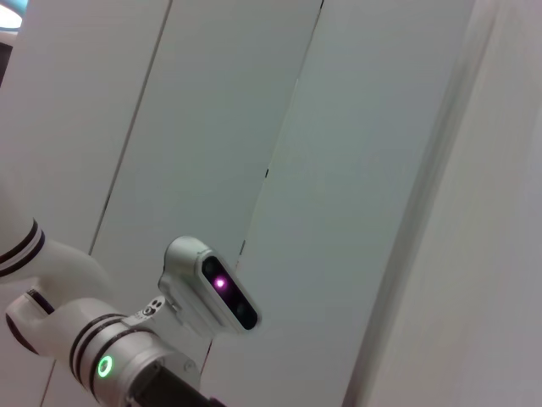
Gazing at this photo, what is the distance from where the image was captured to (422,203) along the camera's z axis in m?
1.06

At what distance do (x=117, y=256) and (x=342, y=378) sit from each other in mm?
710

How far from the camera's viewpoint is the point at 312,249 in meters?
1.25

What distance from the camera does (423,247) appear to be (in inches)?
39.26

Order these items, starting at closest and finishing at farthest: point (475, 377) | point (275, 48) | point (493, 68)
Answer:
point (475, 377) < point (493, 68) < point (275, 48)

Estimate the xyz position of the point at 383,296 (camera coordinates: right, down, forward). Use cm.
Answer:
(23.2, 19.9, 112.2)

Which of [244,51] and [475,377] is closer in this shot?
[475,377]

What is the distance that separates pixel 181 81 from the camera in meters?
1.40

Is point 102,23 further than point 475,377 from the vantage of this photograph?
Yes

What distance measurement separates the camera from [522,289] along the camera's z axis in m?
0.67

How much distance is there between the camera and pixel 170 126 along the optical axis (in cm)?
141.7

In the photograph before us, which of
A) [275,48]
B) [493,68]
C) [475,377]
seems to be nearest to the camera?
[475,377]

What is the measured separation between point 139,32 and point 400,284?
3.161 feet

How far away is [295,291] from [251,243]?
0.17 m

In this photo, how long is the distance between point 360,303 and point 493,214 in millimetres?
468

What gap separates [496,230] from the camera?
76.4 cm

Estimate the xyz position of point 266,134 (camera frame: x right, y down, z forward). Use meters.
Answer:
(-0.028, -0.191, 1.380)

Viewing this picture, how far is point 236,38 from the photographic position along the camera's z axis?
1366 mm

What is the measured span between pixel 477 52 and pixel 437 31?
0.16 m

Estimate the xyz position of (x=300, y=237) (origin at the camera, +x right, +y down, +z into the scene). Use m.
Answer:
(0.058, 0.081, 1.271)

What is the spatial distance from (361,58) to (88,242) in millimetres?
894

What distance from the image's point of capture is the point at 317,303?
123.5cm

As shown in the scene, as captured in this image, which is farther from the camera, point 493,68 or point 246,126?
point 246,126
